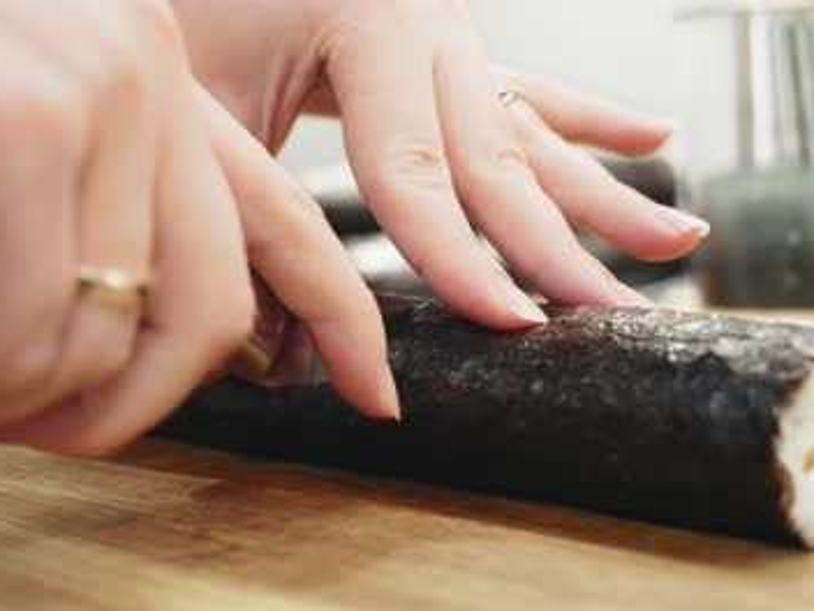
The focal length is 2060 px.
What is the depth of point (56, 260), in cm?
51.2
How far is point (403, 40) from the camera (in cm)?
78.1
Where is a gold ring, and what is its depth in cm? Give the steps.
Location: (112, 288)
Edge pixels: (77, 276), (144, 297)
Size in pixels = √((144 - 77)² + (297 - 276)²) = 70 px
Actual size ≈ 1.8 cm
Distance = focal length · actual size / size in pixels = 2060 · 1.8 / 70 = 53.0 cm
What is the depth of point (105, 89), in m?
0.517
